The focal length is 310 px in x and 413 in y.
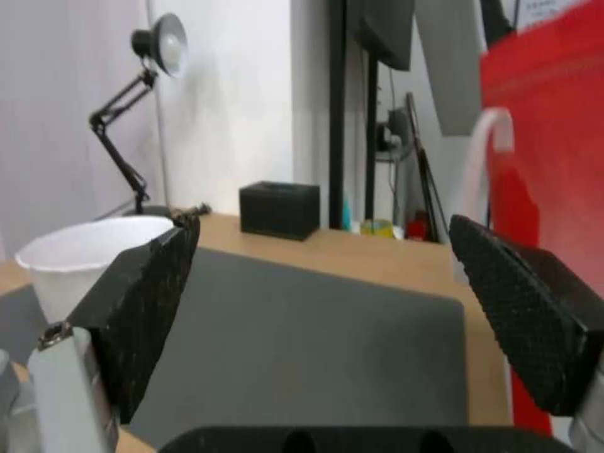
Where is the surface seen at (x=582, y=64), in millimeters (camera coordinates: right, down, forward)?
(165, -72, 181)

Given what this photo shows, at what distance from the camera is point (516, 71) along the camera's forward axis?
22.6cm

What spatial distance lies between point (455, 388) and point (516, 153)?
0.243 m

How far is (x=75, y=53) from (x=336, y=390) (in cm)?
139.2

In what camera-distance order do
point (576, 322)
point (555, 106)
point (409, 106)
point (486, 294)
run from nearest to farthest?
point (576, 322) < point (486, 294) < point (555, 106) < point (409, 106)

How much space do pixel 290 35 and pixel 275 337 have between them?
2.156 ft

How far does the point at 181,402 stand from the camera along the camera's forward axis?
37.1 centimetres

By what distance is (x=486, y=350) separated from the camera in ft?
1.419

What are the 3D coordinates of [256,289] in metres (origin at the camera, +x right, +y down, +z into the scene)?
(-0.091, 0.091, 0.598)

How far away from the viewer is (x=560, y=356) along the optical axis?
0.244 feet

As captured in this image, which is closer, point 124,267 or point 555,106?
point 124,267

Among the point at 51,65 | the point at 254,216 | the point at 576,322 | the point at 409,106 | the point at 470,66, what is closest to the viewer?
the point at 576,322

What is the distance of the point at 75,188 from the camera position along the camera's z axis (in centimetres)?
120.7

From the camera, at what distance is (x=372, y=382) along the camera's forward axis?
38.9 cm

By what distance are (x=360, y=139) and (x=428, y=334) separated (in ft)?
3.671

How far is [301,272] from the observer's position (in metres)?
0.652

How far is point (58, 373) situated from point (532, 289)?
11.5 centimetres

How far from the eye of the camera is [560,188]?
0.642ft

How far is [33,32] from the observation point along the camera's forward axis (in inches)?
41.63

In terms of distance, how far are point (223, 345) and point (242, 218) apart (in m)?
0.452

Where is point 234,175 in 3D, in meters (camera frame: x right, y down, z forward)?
(-0.229, -0.129, 1.020)

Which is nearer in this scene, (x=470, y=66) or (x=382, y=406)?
(x=382, y=406)

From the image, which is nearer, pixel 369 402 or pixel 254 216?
pixel 369 402
